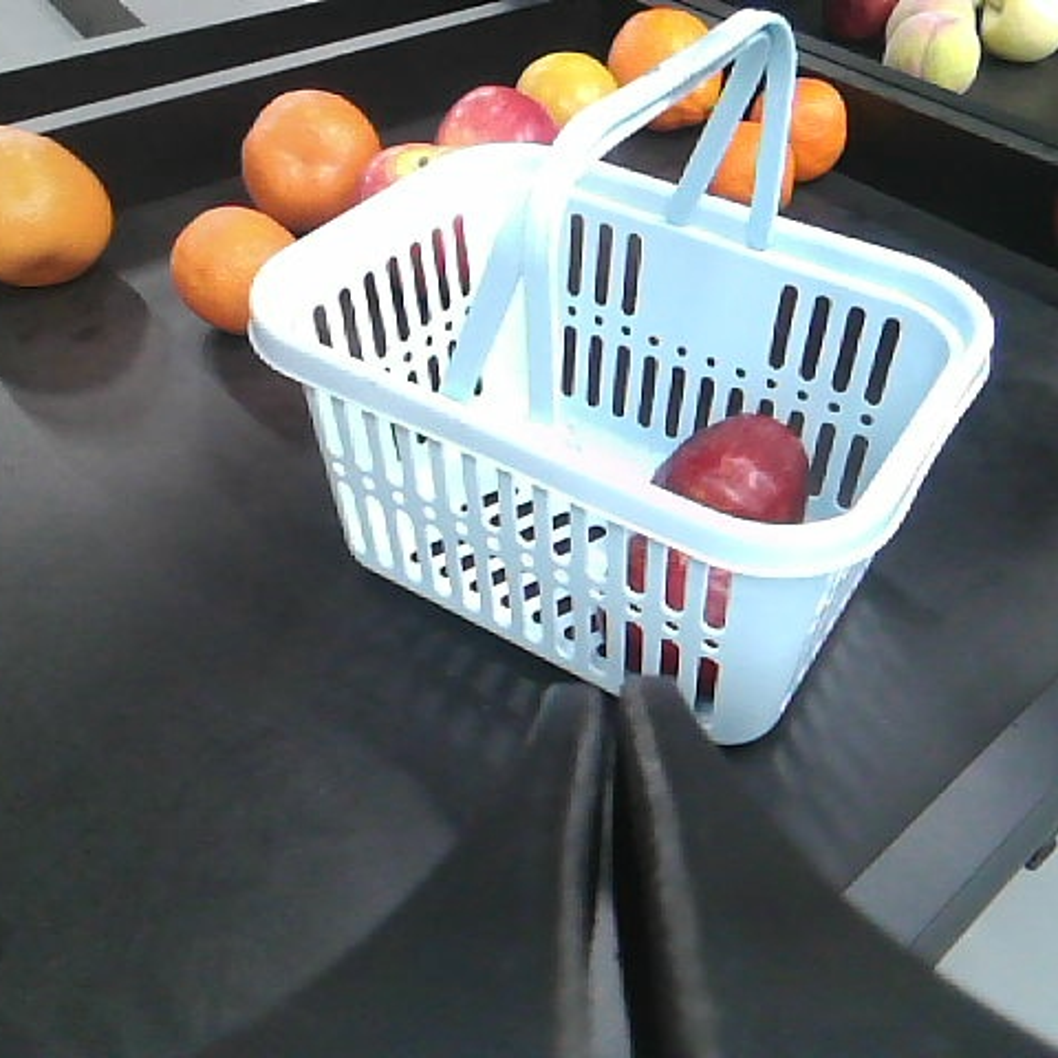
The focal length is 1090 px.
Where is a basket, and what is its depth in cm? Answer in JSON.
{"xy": [858, 285], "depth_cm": 47.5}
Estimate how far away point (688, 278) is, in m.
0.519
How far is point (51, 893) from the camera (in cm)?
40.5
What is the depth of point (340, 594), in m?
0.520
